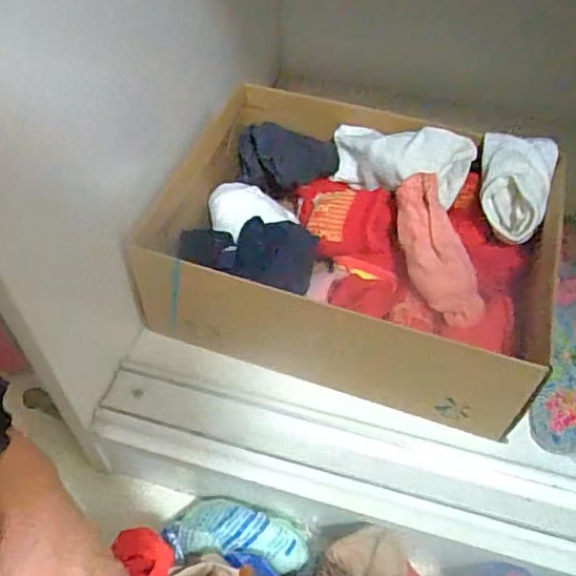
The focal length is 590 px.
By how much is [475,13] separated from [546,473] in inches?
20.00

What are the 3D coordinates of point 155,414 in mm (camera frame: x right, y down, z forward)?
(-113, 107, 497)

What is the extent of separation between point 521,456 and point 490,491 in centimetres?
4.5

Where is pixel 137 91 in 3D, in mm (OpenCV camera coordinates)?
(-131, -170, 507)

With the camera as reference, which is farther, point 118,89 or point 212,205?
point 212,205

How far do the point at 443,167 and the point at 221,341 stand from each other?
0.261m

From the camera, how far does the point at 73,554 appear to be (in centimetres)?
31.3

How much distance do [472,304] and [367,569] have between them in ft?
0.770

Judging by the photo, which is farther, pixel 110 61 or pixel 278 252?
pixel 278 252

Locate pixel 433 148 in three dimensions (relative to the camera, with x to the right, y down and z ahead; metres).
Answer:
(0.135, -0.129, 0.541)

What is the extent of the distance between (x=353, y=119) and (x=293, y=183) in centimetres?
9.0

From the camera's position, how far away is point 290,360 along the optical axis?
518 millimetres

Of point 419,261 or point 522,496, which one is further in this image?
point 419,261

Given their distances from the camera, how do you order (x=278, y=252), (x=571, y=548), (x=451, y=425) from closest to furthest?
(x=571, y=548)
(x=451, y=425)
(x=278, y=252)

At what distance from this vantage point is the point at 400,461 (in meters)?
0.479

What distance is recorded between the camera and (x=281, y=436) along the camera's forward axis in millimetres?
486

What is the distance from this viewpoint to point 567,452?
48.0 centimetres

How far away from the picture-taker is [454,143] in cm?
53.9

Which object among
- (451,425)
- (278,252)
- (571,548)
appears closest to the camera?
(571,548)

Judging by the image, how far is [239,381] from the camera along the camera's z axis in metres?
0.522

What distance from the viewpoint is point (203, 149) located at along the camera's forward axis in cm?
55.7

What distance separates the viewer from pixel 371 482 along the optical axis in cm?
46.7

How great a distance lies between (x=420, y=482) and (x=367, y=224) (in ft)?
0.764
